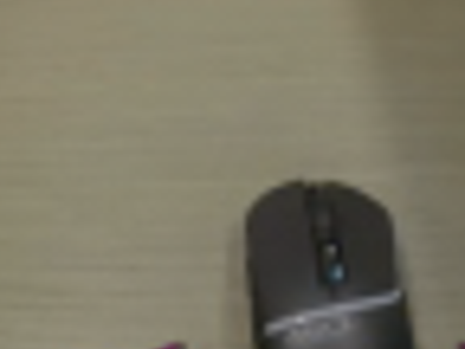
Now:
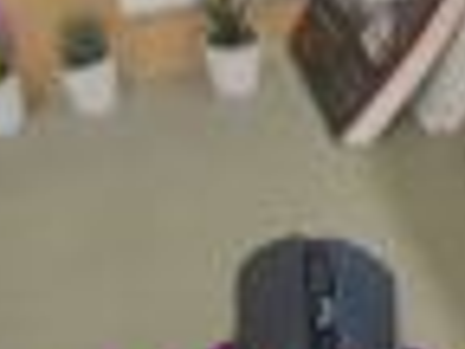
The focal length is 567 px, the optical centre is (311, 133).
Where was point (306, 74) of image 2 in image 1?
out of view
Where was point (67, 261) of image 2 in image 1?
out of view
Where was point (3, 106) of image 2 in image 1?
out of view
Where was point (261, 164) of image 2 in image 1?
out of view
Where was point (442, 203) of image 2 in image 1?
out of view
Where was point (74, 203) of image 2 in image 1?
out of view
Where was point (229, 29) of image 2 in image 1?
out of view
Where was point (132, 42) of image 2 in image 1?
out of view
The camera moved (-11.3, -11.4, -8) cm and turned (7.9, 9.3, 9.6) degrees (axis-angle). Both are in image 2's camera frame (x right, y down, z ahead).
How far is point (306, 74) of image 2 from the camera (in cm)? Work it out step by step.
Same point in image 1: out of view, so can't triangulate
Estimated depth ≈ 57.4 cm
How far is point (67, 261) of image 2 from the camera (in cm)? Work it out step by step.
Same point in image 1: out of view, so can't triangulate
Estimated depth ≈ 40.6 cm
